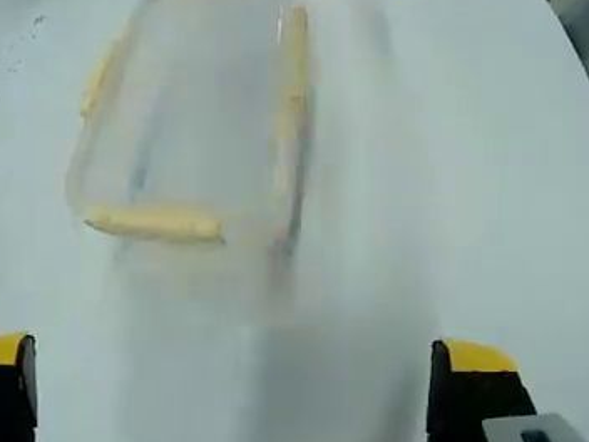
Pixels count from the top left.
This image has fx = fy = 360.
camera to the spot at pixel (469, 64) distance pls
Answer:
About 22.9cm.
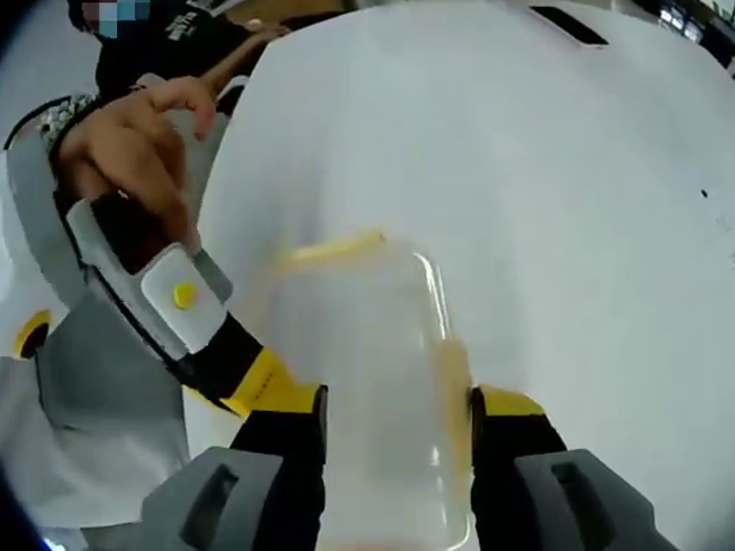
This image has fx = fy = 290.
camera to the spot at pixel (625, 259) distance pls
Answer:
About 15.8cm.
